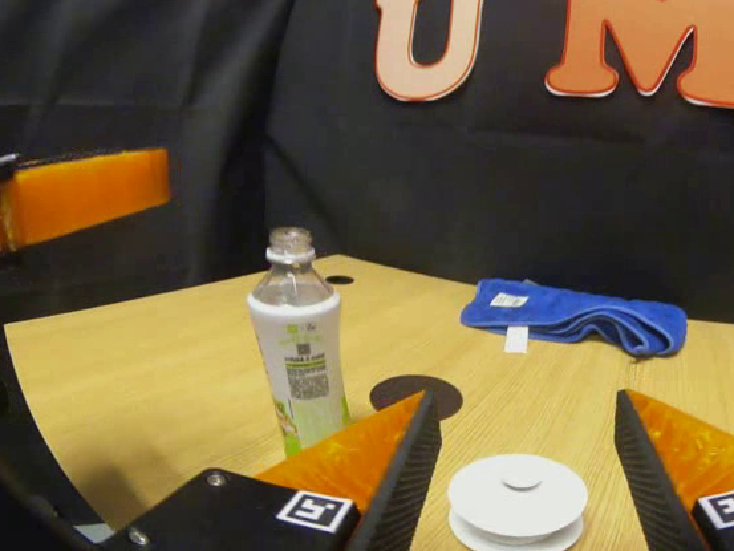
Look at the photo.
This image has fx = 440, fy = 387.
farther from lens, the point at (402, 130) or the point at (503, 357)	The point at (402, 130)
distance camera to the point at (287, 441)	28.4 centimeters
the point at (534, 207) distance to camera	64.9 centimeters
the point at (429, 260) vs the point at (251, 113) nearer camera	The point at (429, 260)
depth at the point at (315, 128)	98.3 centimeters
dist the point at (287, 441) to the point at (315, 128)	87.9 centimeters
